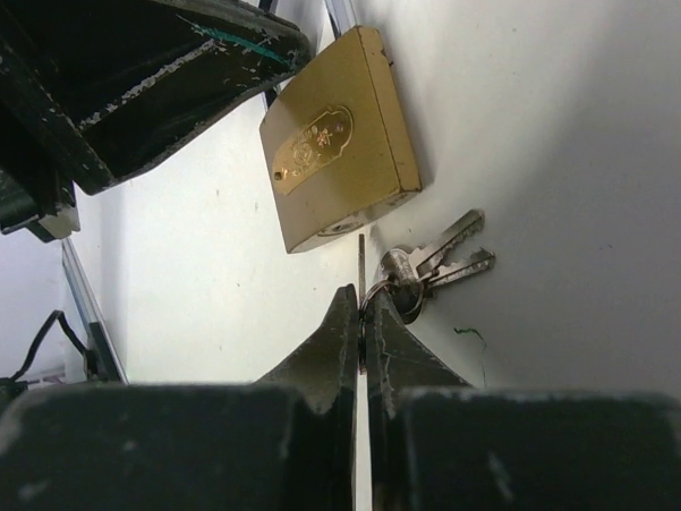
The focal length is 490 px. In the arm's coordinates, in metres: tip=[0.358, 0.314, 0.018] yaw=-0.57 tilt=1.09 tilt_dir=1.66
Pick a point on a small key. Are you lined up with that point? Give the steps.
Small key: pixel (416, 273)
Spot straight below the gripper: (390, 290)
Offset right in the image ≈ 0.015 m
Offset up in the image ≈ 0.008 m
Image right, in the arm's axes = (cos(yaw), sin(yaw)) = (cos(-0.57), sin(-0.57)) = (0.842, -0.540)
Image up, in the arm's axes = (-sin(yaw), cos(yaw)) = (0.540, 0.842)
Move = offset right × image right + offset up × image up = 0.015 × (0.842, -0.540) + 0.008 × (0.540, 0.842) = (0.017, -0.001) m
Goal = tip + move = (0.358, 0.314) + (0.017, -0.001) = (0.375, 0.313) m
Distance to move = √(0.017² + (-0.001)²) = 0.017 m
Lined up (within 0.02 m)? 0.017 < 0.02, so yes
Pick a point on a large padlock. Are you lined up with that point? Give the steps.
Large padlock: pixel (340, 156)
Spot straight below the gripper: (390, 290)
Offset right in the image ≈ -0.002 m
Offset up in the image ≈ 0.042 m
Image right, in the arm's axes = (cos(yaw), sin(yaw)) = (cos(-0.57), sin(-0.57)) = (0.842, -0.540)
Image up, in the arm's axes = (-sin(yaw), cos(yaw)) = (0.540, 0.842)
Move = offset right × image right + offset up × image up = -0.002 × (0.842, -0.540) + 0.042 × (0.540, 0.842) = (0.021, 0.036) m
Goal = tip + move = (0.358, 0.314) + (0.021, 0.036) = (0.379, 0.350) m
Distance to move = √(0.021² + 0.036²) = 0.042 m
Lined up (within 0.02 m)? 0.042 ≥ 0.02, so no
